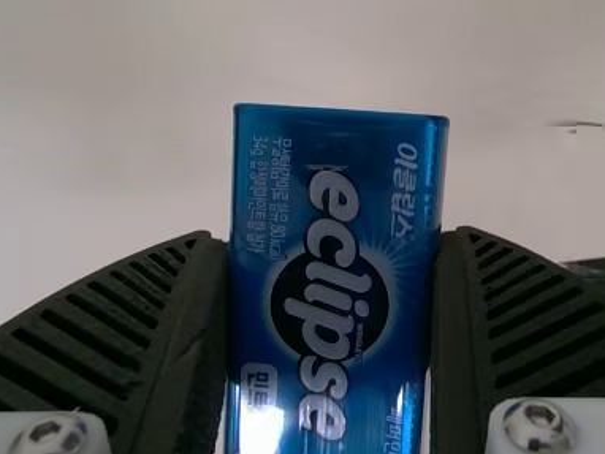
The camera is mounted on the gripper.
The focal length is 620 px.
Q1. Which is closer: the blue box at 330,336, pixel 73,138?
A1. the blue box at 330,336

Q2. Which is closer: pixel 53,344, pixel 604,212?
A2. pixel 53,344

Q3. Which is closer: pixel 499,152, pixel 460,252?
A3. pixel 460,252

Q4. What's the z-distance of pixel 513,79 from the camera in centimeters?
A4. around 24.3 cm

